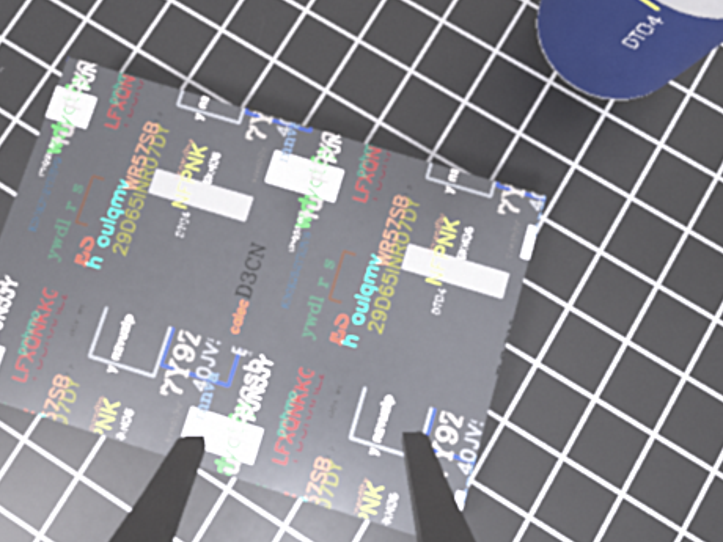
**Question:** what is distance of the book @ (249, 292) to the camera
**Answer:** It's 200 millimetres away.

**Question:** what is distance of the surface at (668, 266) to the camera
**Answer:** It's 221 millimetres away.

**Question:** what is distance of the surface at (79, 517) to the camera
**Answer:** It's 208 millimetres away.

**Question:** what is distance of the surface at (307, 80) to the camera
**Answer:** It's 226 millimetres away.

